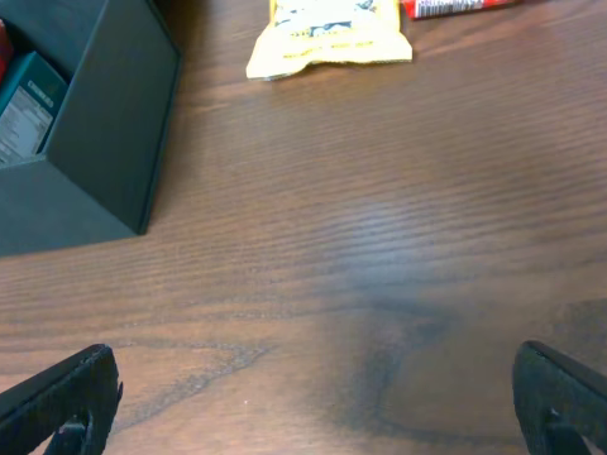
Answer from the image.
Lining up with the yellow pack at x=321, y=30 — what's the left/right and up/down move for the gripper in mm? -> Pointing the fingers straight at the yellow pack at x=321, y=30 calls for a shift of 7 mm to the right and 76 mm up.
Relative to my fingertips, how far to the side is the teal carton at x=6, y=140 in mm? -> The lateral offset of the teal carton at x=6, y=140 from the gripper fingertips is 219 mm to the left.
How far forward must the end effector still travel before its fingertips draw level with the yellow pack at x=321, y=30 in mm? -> Along the gripper's pointing direction, the yellow pack at x=321, y=30 lies ahead of the fingertips by 234 mm.
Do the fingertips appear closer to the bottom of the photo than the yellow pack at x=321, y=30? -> Yes.
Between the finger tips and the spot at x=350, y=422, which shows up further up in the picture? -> In the picture, the finger tips appear further up.
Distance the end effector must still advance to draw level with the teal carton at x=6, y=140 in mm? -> Only counting the approach direction, the teal carton at x=6, y=140 is forward of the fingertip plane by 219 mm.
